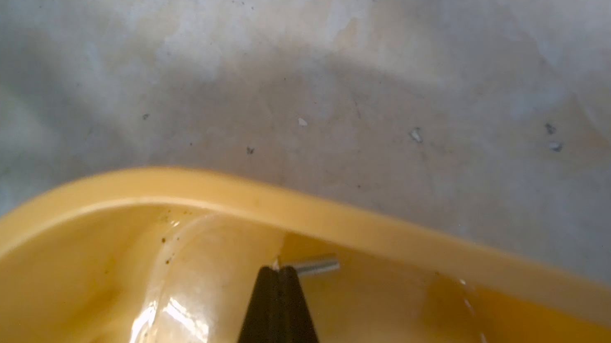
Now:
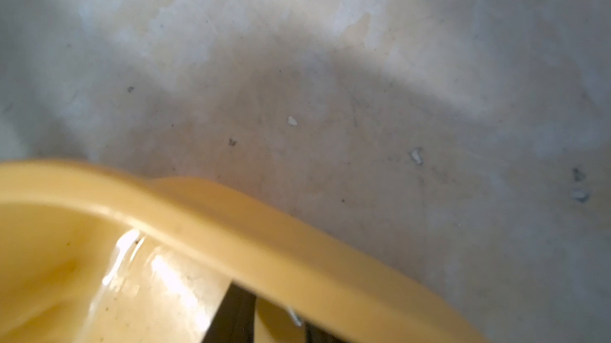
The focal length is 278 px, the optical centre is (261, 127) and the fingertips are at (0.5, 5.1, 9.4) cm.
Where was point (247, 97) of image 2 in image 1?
[258, 106]
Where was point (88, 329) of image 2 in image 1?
out of view
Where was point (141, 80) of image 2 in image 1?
[155, 106]
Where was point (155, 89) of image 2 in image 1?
[169, 113]
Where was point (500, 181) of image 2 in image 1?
[488, 144]
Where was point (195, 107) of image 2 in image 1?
[210, 124]
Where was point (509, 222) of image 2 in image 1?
[503, 178]
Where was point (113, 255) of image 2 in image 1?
[146, 279]
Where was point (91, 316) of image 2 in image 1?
out of view
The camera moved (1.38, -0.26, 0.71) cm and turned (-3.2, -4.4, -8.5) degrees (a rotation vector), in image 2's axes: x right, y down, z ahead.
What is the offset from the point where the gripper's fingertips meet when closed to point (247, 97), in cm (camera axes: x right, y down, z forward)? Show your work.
In image 1: (258, 106)
Lens distortion: small
Corrected for the turn = (258, 106) rotated by (3.2, 4.4, 8.5) degrees = (284, 92)
Disparity in x = 284 − 247 = 37 px
Pixels from centre = 284 − 261 = 23 px
Depth = (focal length × move right − pixels from centre × move ahead) ÷ disparity = (278 × 1.38 − 23 × 0.71) ÷ 37 = (383.64 − 16.33) ÷ 37 = 367.31 ÷ 37 = 9.9 cm
Right of the camera = (x − centre x) × depth ÷ focal length = (247 − 261) × 9.9 ÷ 278 = -0.5 cm
Down from the camera = (y − centre y) × depth ÷ focal length = (97 − 127) × 9.9 ÷ 278 = -1.1 cm
Offset = (right, down, depth) − fingertips = (-0.5, -1.1, 9.9) − (0.5, 5.1, 9.4) = (-1.0, -6.2, 0.5) cm
Would closing now pinch that exact spot? no
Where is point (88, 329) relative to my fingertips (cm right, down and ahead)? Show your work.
In image 1: out of view, so can't triangulate
Depth by eye ≈ 9.5 cm
Right of the camera ≈ -5.9 cm
Down from the camera ≈ 6.5 cm
Offset = (right, down, depth) − fingertips = (-5.9, 6.5, 9.5) − (0.5, 5.1, 9.4) = (-6.4, 1.4, 0.1) cm
Would closing now pinch that exact spot? no
